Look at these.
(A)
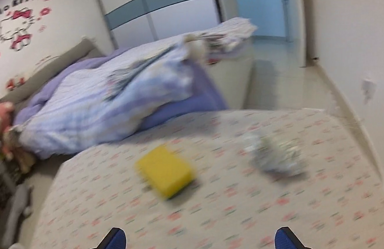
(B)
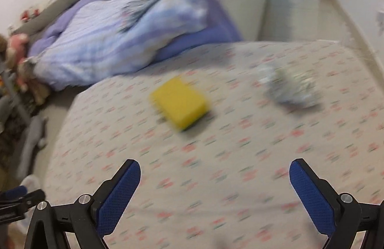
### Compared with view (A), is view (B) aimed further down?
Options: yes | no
yes

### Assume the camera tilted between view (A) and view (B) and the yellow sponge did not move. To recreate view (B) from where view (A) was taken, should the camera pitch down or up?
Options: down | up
down

